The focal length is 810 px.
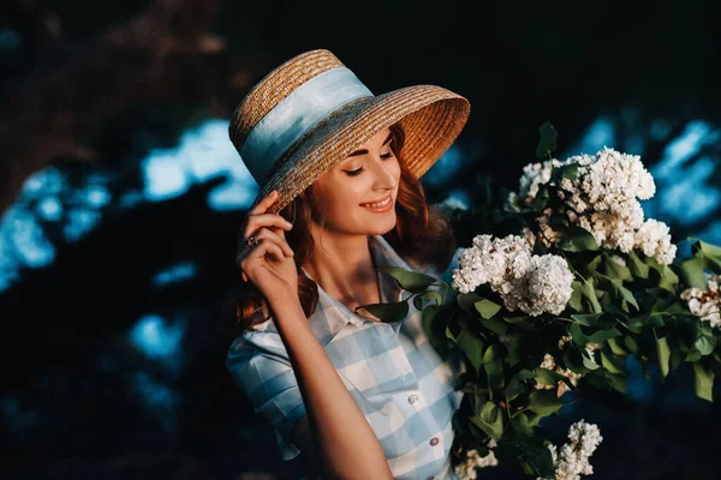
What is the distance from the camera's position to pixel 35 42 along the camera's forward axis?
352 centimetres

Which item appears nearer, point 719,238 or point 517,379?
point 517,379

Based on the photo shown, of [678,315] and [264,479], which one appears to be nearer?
[678,315]

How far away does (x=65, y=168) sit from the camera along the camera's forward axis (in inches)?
131

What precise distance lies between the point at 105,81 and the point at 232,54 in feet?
1.78

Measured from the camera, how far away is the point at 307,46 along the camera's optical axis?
310cm

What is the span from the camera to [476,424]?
5.30 feet

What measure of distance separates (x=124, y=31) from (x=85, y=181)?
63 centimetres

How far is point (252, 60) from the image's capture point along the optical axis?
10.6 feet

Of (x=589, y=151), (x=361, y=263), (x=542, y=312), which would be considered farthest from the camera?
(x=589, y=151)

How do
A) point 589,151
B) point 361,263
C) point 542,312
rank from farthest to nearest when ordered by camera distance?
point 589,151 > point 361,263 > point 542,312

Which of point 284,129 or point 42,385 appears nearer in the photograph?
point 284,129

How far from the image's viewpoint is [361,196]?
5.15 feet

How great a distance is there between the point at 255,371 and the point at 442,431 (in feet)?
1.33

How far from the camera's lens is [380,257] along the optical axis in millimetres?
1808

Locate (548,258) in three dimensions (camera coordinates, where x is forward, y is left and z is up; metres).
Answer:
(1.37, -0.32, -0.03)

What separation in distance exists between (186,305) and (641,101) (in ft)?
6.11

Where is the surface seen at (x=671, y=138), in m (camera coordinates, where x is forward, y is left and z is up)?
(2.84, -1.09, 0.36)

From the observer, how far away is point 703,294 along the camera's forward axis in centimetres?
160

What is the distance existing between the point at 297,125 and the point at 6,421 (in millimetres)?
2400

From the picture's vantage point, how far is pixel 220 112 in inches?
131

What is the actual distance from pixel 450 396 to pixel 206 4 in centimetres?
216

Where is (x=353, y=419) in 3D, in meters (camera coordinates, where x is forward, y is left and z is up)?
(1.39, 0.01, -0.31)
